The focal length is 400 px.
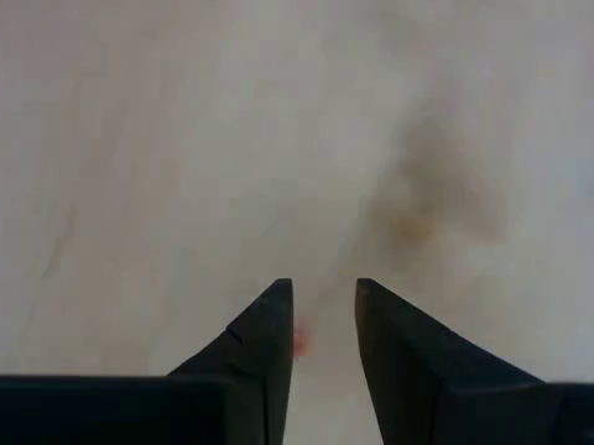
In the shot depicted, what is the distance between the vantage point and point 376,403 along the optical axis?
8.8 cm

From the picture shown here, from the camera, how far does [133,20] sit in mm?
153

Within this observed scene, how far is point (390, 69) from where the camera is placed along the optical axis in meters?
0.158

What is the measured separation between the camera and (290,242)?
0.528 feet

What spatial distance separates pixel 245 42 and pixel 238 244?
7.9cm

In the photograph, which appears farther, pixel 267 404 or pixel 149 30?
pixel 149 30

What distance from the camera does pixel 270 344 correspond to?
0.224 feet

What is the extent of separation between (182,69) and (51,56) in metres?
0.052

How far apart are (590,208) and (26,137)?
0.749 feet

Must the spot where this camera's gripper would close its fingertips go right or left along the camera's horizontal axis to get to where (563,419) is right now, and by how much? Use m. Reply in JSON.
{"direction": "right", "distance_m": 0.019}

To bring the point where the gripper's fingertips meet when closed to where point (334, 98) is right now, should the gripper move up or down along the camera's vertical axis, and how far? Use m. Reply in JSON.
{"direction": "up", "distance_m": 0.069}

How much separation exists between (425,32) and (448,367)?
0.139 metres

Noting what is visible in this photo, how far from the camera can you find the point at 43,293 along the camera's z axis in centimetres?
15.8

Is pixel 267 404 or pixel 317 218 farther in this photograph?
pixel 317 218

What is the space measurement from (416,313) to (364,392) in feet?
0.316

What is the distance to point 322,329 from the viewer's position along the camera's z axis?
16.3 cm

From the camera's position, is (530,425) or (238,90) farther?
(238,90)

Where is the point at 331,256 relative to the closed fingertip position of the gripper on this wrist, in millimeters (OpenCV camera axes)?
(8, -6, 52)

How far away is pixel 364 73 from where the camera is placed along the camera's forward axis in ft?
0.519

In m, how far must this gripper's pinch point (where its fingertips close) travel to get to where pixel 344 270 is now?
0.054

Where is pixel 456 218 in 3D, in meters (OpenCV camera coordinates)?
(0.064, -0.002, 0.163)

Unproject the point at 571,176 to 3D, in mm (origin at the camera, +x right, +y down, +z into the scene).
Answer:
(110, -19, 164)

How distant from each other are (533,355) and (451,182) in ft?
0.263

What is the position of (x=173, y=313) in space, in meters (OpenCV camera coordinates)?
(-0.050, 0.037, 0.161)

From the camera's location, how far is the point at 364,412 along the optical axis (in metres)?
0.166
